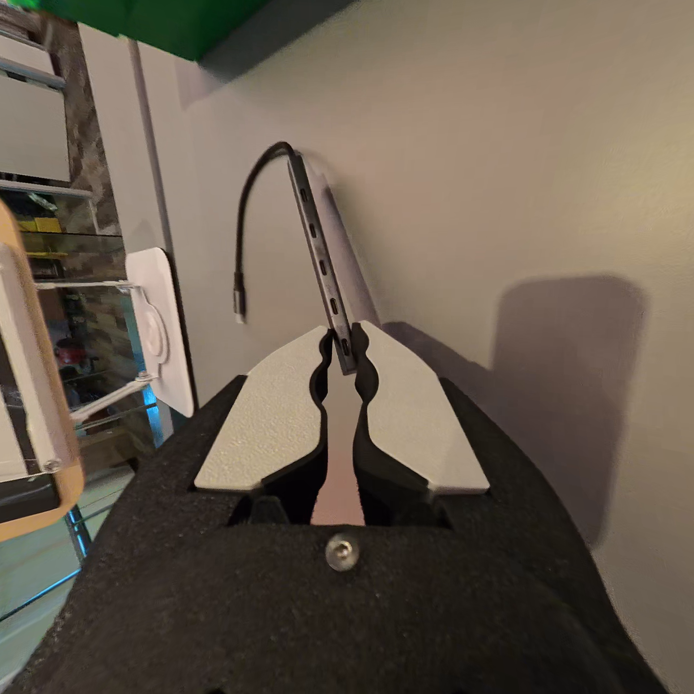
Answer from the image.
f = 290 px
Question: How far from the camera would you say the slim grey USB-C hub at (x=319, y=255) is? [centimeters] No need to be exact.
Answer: 14 cm

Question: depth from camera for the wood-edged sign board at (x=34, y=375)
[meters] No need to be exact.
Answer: 0.26 m

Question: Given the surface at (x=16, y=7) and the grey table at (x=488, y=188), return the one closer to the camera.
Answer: the grey table at (x=488, y=188)

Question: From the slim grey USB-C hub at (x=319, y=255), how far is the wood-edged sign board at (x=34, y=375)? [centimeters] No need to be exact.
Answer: 30 cm

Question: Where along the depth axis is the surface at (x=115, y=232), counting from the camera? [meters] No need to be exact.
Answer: 2.73 m

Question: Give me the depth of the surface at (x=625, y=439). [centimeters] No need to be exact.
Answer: 11 cm

